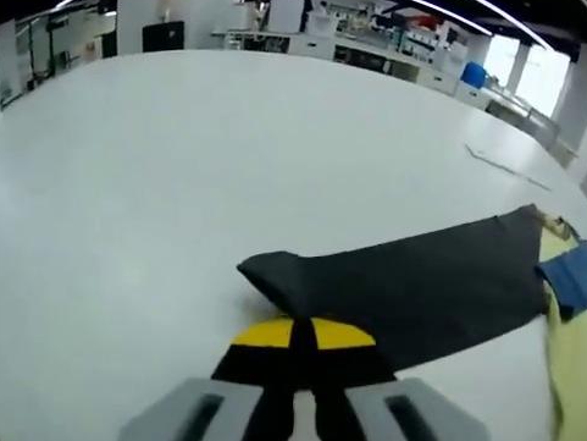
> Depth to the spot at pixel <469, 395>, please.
approximately 11.6 cm
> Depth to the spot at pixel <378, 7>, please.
approximately 435.6 cm
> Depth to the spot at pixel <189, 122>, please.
approximately 33.5 cm
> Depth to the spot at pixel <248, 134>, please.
approximately 32.2 cm
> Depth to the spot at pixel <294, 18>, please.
approximately 170.6 cm
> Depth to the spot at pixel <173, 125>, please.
approximately 32.8 cm
